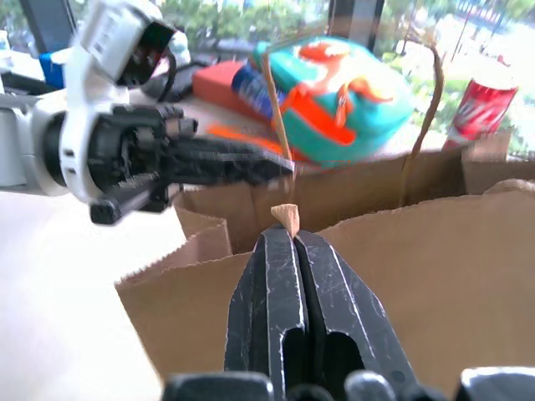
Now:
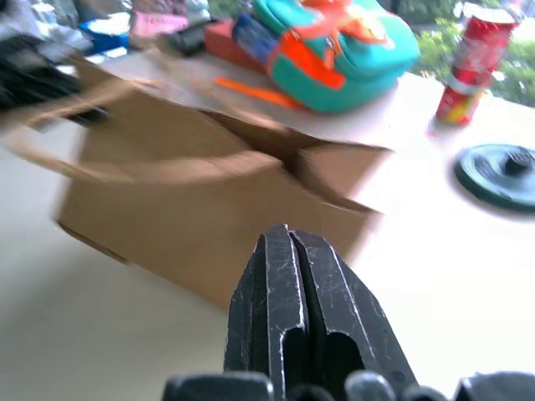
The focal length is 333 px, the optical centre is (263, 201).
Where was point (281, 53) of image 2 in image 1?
[289, 107]
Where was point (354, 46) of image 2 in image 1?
[363, 104]
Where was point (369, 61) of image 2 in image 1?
[378, 118]
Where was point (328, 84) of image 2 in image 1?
[339, 140]
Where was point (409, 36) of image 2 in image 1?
[407, 93]
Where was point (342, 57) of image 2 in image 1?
[354, 114]
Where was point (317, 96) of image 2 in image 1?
[326, 151]
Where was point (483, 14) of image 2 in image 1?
[483, 78]
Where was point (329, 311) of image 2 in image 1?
on the gripper
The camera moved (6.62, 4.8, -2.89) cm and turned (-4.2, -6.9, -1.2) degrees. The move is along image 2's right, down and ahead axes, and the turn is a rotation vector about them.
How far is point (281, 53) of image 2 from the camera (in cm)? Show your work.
In image 1: (289, 107)
Lens distortion: small
Without the rotation = (289, 107) rotated by (4.2, 6.9, 1.2) degrees = (333, 79)
Disparity in x = 333 - 281 = 52 px
Pixels from centre = 333 - 263 = 70 px
Depth = (focal length × move right - pixels from centre × move ahead) / disparity = (333 × 6.62 - 70 × (-2.89)) / 52 = (2204.46 - (-202.3)) / 52 = 2406.76 / 52 = 46.3 cm
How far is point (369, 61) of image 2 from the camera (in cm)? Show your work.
In image 1: (378, 118)
Lens distortion: small
Without the rotation = (378, 118) rotated by (4.2, 6.9, 1.2) degrees = (430, 89)
Disparity in x = 430 - 369 = 61 px
Pixels from centre = 430 - 263 = 167 px
Depth = (focal length × move right - pixels from centre × move ahead) / disparity = (333 × 6.62 - 167 × (-2.89)) / 61 = (2204.46 - (-482.63)) / 61 = 2687.09 / 61 = 44.1 cm
